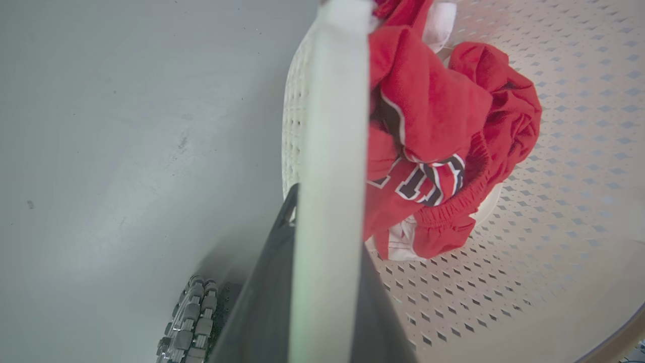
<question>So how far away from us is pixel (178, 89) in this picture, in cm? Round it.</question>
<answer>29cm</answer>
